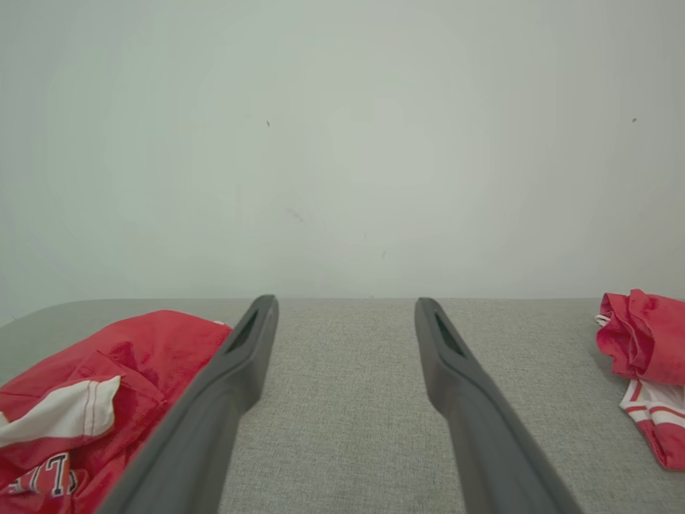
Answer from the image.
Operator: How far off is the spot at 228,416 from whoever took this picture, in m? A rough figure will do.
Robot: 0.08 m
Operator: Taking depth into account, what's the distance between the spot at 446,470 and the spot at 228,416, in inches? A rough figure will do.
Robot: 7 in
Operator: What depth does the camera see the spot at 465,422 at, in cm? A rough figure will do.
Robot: 7 cm
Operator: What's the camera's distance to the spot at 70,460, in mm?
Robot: 202 mm
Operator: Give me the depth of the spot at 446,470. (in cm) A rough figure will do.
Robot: 21 cm
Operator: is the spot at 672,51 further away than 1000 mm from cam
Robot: No
